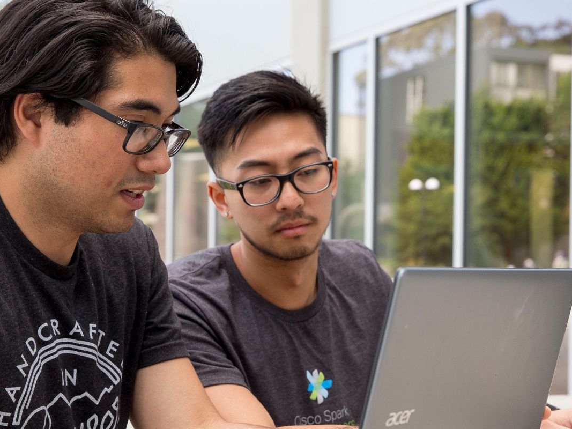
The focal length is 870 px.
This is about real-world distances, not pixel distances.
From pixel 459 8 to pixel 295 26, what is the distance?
1.54 meters

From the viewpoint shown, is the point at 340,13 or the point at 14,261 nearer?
the point at 14,261

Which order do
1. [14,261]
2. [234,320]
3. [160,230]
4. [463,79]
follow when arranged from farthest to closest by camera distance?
1. [160,230]
2. [463,79]
3. [234,320]
4. [14,261]

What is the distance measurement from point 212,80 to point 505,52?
10.3 feet

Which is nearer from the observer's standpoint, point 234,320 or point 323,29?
point 234,320

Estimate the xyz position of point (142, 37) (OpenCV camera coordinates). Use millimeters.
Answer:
(-247, -305, 1501)

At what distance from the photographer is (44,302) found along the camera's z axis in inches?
56.2

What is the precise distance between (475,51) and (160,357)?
11.0ft

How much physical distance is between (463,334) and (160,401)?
2.40 feet

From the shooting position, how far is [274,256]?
2.03 meters

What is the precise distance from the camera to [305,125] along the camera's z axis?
7.00ft

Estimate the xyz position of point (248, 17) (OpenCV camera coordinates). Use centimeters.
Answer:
(-28, -147, 653)

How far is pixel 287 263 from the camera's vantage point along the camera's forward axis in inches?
80.7

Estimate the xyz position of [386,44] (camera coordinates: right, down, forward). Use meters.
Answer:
(0.61, -1.03, 5.28)

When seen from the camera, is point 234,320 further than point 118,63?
Yes

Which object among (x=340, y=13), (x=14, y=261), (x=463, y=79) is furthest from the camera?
(x=340, y=13)

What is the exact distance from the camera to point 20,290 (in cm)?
139

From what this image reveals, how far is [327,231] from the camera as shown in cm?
579

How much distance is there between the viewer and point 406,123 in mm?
5160

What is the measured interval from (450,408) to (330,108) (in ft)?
15.8

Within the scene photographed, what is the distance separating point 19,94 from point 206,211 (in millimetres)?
5983

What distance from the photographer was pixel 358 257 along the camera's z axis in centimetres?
237

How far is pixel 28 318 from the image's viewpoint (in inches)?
54.2
